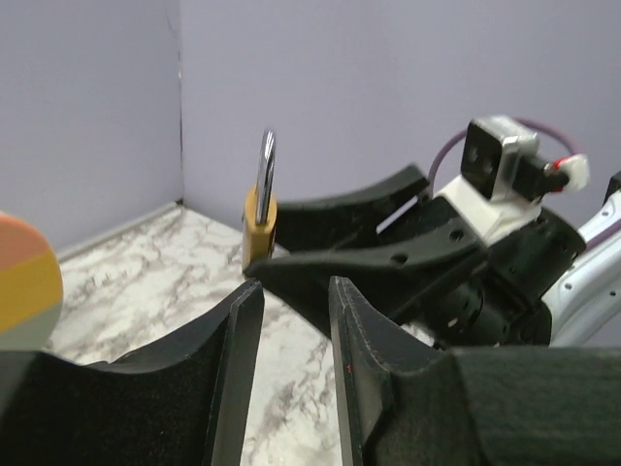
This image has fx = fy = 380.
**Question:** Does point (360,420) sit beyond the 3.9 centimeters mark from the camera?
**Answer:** yes

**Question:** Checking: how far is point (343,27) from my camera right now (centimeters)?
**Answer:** Approximately 66.7 centimeters.

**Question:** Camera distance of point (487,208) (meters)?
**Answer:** It's roughly 0.231 meters from the lens.

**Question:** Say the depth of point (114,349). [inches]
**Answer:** Approximately 22.0 inches.

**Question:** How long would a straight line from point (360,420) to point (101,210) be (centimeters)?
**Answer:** Around 86.7 centimeters, point to point.

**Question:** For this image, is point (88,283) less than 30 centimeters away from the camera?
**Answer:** no

